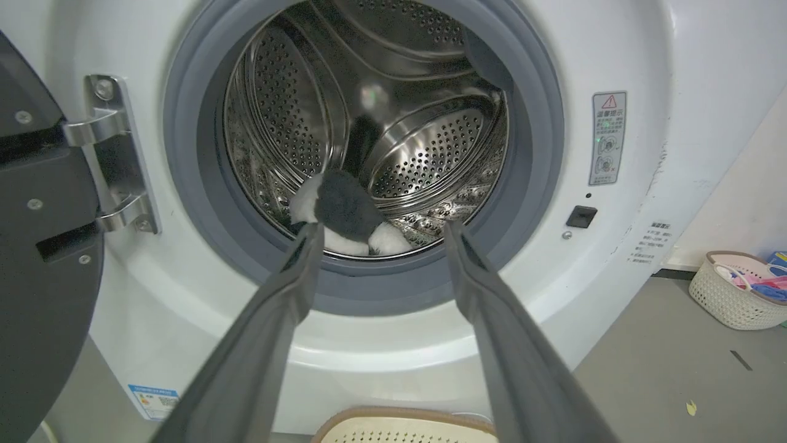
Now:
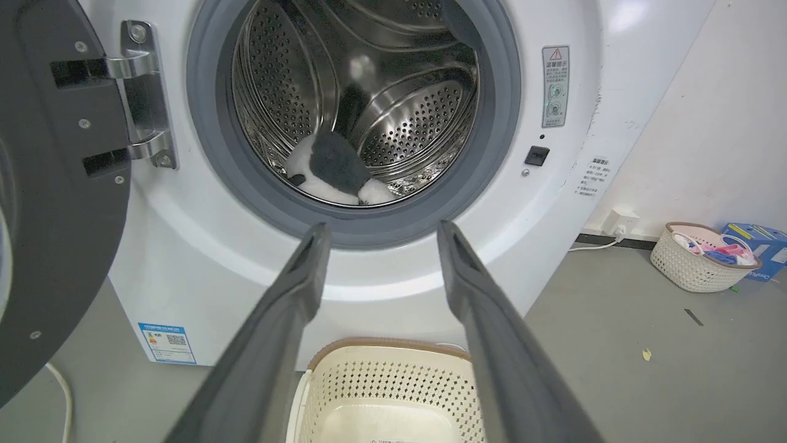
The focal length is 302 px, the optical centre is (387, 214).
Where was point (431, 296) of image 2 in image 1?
[451, 367]
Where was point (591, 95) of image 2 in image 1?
[654, 150]
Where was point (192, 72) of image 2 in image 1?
[169, 130]
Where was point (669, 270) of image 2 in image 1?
[711, 305]
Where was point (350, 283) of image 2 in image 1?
[360, 350]
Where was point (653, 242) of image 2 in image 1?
[692, 272]
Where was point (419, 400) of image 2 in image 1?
out of view
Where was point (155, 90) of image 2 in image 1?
[127, 151]
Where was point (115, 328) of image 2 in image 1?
[111, 376]
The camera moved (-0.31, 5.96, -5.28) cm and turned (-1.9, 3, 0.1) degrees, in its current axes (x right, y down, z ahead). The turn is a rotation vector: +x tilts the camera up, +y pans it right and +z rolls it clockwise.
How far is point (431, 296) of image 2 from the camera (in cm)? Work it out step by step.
Match in image 1: (451, 367)
Lens distortion: small
Without the rotation = (451, 367) rotated by (1.9, -3, -0.1) degrees = (434, 353)
Parallax in y = 353 - 296 = 57 px
Pixels from centre = 353 - 214 = 139 px
Depth = (focal length * move down - pixels from centre * move ahead) / parallax = (302 * 5.96 - 139 * (-5.28)) / 57 = (1799.92 - (-733.92)) / 57 = 2533.84 / 57 = 44.5 cm
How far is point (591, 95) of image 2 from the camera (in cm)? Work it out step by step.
Match in image 1: (654, 150)
Lens distortion: too large to triangulate
Depth: about 29.5 cm
